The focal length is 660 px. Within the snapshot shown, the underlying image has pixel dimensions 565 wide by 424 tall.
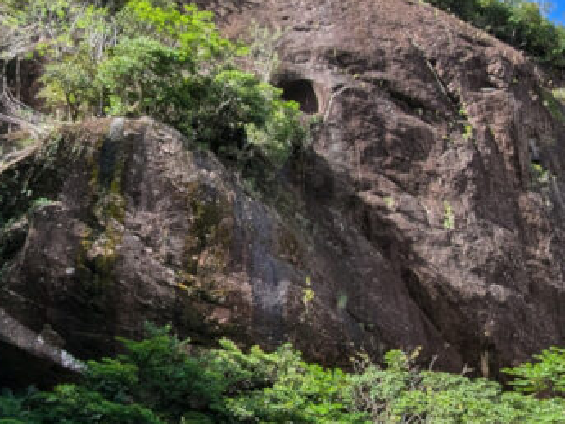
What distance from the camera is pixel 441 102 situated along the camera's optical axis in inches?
592

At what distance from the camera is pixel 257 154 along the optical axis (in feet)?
39.0

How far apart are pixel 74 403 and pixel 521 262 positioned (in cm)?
964

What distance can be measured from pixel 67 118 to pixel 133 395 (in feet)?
17.1

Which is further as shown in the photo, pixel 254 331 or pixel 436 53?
pixel 436 53

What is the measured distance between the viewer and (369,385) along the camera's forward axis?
29.3 feet

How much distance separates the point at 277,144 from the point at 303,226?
1.54m

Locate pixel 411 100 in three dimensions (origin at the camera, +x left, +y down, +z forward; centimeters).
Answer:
(-303, -256, 1474)

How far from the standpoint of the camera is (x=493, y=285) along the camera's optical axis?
13.0m

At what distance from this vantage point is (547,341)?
13.3m

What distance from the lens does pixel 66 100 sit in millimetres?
11438

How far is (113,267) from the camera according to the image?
9.44m

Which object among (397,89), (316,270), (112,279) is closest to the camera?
(112,279)

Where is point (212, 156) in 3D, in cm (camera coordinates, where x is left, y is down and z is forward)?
(109, -93, 1095)

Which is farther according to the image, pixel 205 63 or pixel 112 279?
pixel 205 63

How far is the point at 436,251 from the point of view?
12.9 metres

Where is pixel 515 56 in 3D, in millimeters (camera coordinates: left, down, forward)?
(-6376, -4230, 17196)

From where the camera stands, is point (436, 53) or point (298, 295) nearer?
point (298, 295)

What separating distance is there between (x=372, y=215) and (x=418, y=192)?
133 cm

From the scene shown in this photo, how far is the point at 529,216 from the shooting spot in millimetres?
14670

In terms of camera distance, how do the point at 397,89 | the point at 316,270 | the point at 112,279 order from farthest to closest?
the point at 397,89 > the point at 316,270 > the point at 112,279

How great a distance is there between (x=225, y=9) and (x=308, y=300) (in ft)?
28.1

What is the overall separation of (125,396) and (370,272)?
18.0 feet
